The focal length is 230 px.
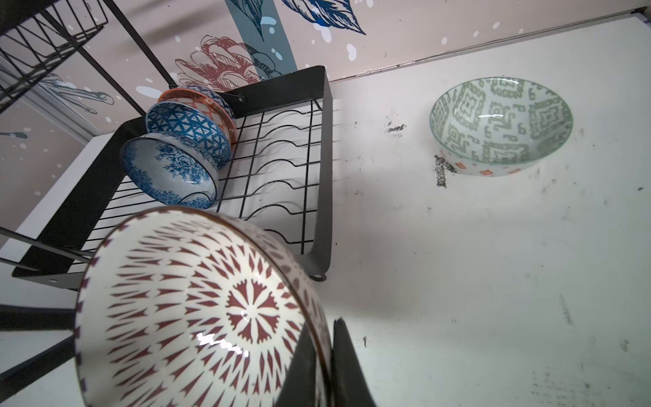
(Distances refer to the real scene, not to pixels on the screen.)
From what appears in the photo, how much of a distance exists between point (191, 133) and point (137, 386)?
0.284 metres

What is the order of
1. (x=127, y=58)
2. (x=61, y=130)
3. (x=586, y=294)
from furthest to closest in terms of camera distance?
1. (x=61, y=130)
2. (x=127, y=58)
3. (x=586, y=294)

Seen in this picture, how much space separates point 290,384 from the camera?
63mm

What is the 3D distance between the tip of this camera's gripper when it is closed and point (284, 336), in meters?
0.037

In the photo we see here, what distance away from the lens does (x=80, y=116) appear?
0.613m

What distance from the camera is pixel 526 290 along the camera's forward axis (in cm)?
19.7

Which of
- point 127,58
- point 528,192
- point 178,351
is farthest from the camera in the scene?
point 127,58

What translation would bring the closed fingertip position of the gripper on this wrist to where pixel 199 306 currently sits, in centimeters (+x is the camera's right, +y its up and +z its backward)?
(-6.8, -0.5, -3.2)

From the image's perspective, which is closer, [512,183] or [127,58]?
[512,183]

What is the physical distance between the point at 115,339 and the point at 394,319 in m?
0.200

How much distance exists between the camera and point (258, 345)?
12.6 centimetres

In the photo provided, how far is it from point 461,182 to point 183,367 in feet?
0.960

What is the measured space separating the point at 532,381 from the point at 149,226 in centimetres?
26.5

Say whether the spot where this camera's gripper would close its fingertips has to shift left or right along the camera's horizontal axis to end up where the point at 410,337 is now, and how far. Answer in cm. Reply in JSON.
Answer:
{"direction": "right", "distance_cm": 7.7}

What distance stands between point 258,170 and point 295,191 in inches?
2.84

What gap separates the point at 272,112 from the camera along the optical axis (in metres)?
0.401

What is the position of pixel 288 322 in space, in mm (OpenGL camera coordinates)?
(-19, -60, -120)

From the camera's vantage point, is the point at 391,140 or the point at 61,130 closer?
the point at 391,140

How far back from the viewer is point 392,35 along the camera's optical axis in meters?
0.409

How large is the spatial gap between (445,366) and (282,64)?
1.685 feet

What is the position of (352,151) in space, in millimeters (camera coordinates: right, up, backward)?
(42, 66, -334)

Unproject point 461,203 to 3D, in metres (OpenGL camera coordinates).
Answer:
(0.151, -0.003, -0.251)

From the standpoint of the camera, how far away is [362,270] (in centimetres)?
24.4

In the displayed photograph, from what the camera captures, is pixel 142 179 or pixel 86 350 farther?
pixel 142 179

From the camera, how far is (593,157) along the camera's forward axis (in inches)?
9.39

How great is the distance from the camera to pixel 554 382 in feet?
0.543

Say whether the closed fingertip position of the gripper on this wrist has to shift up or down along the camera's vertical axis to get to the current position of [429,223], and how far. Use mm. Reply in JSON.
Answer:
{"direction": "up", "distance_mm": 27}
